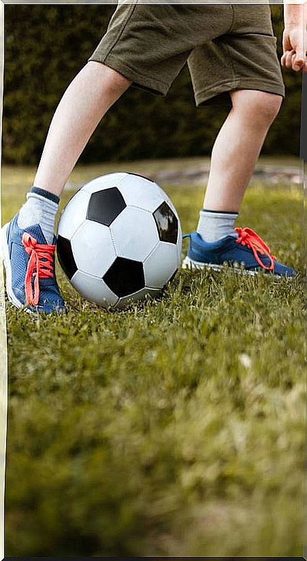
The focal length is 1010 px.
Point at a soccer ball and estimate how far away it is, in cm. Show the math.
Pixel: (119, 239)
Endpoints: (107, 306), (131, 174)
Apparent size = √((131 - 107)² + (306 - 174)²) = 134 px
Physical size ≈ 21.5 cm
Distance = focal length × physical size / apparent size = 1010 × 21.5 / 134 = 162.1 cm
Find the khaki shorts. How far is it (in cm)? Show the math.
Pixel: (195, 43)
Endpoints: (101, 39), (277, 57)
Apparent size = √((277 - 101)² + (57 - 39)²) = 177 px
Physical size ≈ 29.1 cm
Distance = focal length × physical size / apparent size = 1010 × 29.1 / 177 = 166.1 cm
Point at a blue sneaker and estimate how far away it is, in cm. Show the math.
Pixel: (234, 254)
Endpoints: (189, 248), (297, 273)
Apparent size = √((297 - 189)² + (273 - 248)²) = 111 px
Physical size ≈ 19.7 cm
Distance = focal length × physical size / apparent size = 1010 × 19.7 / 111 = 179.3 cm
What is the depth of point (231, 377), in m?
1.274
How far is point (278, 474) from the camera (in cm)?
111.7
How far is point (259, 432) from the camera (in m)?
1.160
